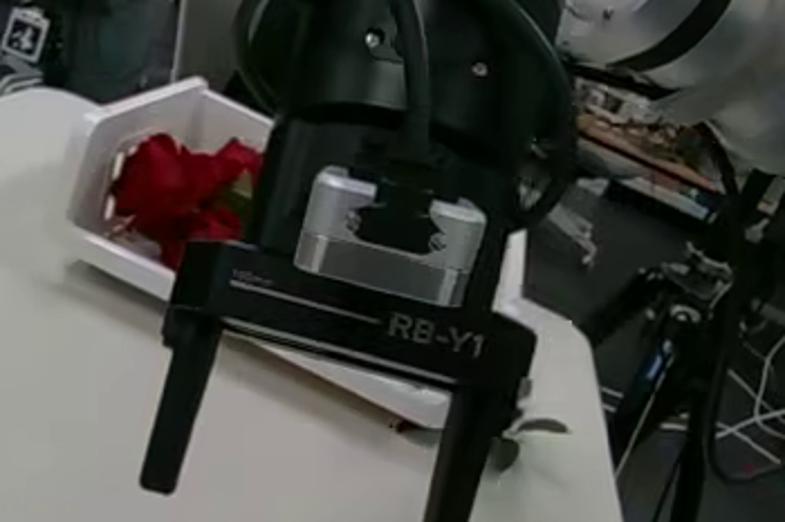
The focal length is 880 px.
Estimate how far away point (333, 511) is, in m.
0.575
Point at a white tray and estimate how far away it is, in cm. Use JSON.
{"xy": [99, 144], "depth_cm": 69.6}
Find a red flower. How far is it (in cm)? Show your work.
Pixel: (167, 193)
Opposite edges: (117, 179), (236, 212)
Size in the image = √((236 - 117)² + (212 - 179)²) = 123 px
Actual size ≈ 10.2 cm
Distance from the camera = focal length × actual size / size in the image = 880 × 10.2 / 123 = 73.0 cm
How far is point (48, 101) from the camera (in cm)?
102.8
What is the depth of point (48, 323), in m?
0.638
